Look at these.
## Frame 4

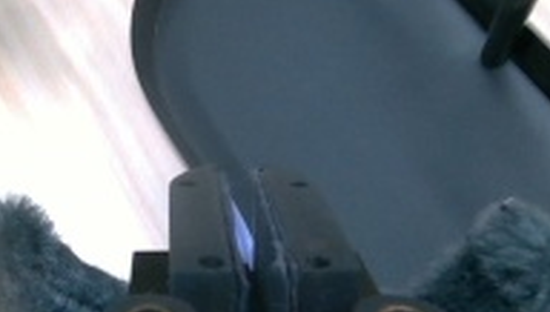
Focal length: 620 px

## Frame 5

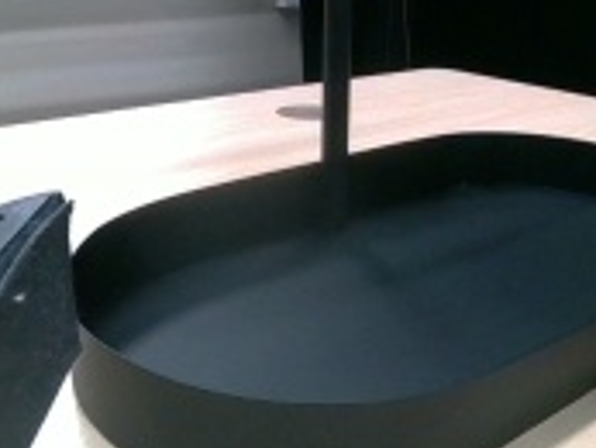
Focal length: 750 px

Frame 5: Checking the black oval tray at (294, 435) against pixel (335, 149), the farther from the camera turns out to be pixel (335, 149).
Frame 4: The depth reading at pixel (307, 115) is thirty-two centimetres.
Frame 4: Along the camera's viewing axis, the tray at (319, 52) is thirty-three centimetres out.
